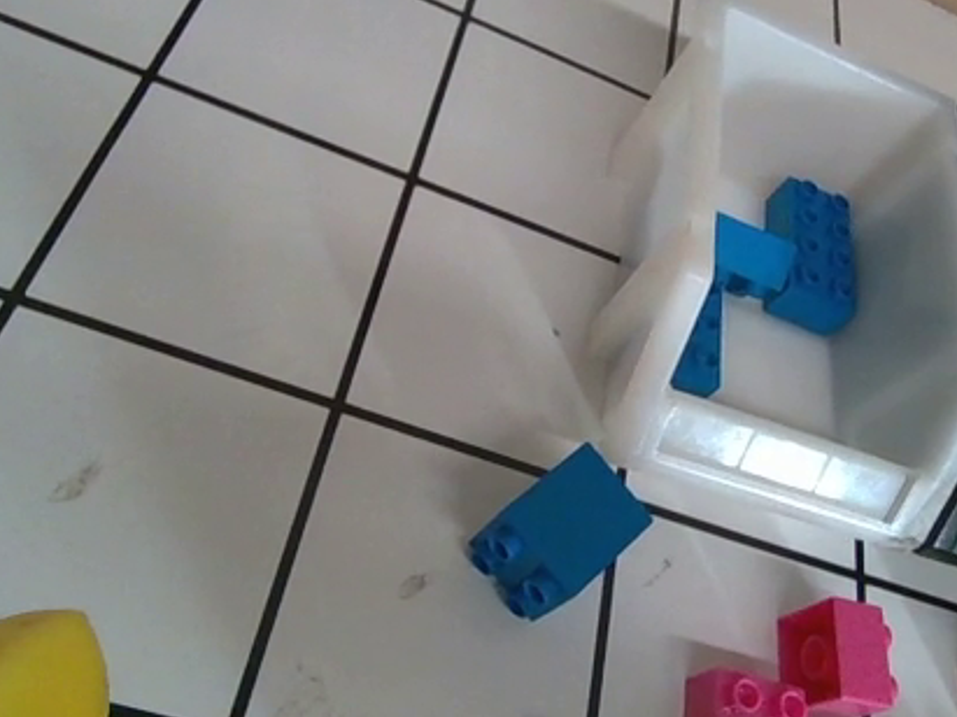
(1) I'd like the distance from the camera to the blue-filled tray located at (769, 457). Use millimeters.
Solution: 298 millimeters
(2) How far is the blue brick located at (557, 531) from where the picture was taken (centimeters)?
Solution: 26.5 centimeters
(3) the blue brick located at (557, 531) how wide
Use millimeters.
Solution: 31 millimeters
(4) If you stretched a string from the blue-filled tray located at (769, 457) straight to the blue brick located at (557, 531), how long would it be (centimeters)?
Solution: 7.8 centimeters
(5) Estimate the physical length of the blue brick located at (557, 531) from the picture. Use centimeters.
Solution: 5.1 centimeters
